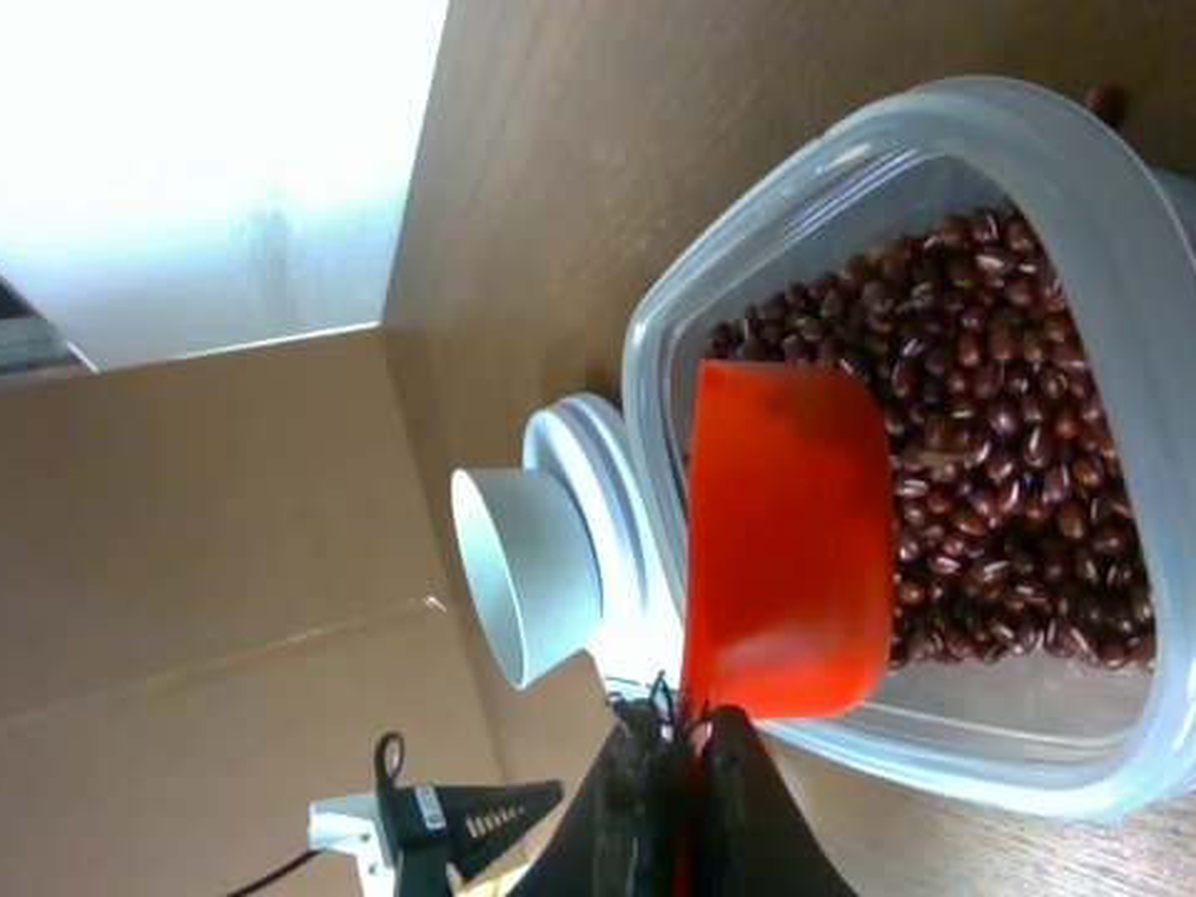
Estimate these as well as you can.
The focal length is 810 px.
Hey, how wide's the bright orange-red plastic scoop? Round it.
3 cm

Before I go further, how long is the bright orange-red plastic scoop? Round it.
5 cm

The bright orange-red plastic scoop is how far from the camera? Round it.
12 cm

